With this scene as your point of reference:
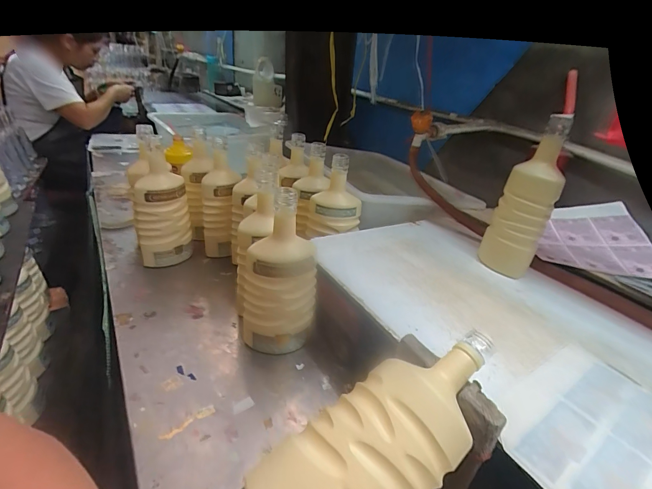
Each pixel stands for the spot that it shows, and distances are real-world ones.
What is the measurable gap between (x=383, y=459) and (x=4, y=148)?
1.264 m

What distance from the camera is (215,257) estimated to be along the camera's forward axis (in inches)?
28.67

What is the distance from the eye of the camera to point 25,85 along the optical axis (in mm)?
1060

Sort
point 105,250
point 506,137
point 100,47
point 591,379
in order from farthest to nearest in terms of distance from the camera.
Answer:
point 100,47 → point 506,137 → point 105,250 → point 591,379

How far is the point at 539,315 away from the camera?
18.72 inches

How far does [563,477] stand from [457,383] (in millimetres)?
103

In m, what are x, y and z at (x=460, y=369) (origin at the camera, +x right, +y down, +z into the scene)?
(0.128, 0.119, 0.319)

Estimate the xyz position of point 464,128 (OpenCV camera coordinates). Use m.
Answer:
(0.318, -0.266, 0.770)

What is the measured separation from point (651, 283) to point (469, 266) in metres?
0.300

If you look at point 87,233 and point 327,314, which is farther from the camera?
point 87,233

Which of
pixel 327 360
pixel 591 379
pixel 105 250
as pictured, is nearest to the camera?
pixel 591 379

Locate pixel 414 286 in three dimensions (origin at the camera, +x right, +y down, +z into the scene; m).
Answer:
(0.137, 0.064, 0.516)

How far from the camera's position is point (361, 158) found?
0.958 metres

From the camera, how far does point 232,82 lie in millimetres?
1048

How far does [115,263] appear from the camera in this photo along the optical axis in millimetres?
667

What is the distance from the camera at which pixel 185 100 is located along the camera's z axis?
47.02 inches

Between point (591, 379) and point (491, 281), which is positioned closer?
point (591, 379)

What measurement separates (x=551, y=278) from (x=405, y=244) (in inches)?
9.81

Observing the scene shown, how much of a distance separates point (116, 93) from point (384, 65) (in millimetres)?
927

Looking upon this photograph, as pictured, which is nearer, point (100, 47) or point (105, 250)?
point (105, 250)

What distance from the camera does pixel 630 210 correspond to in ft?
2.240

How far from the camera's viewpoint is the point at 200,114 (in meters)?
1.146

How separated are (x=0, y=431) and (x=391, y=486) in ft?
0.948
